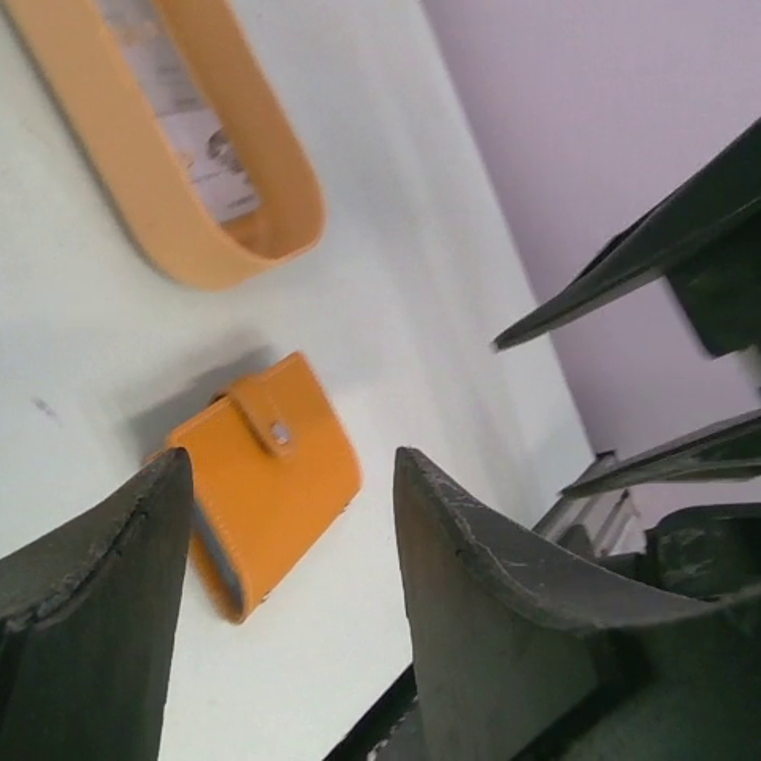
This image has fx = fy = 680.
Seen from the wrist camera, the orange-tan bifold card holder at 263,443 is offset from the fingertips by 1.2cm to the left.
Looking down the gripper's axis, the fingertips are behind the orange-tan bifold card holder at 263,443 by 7.8cm.
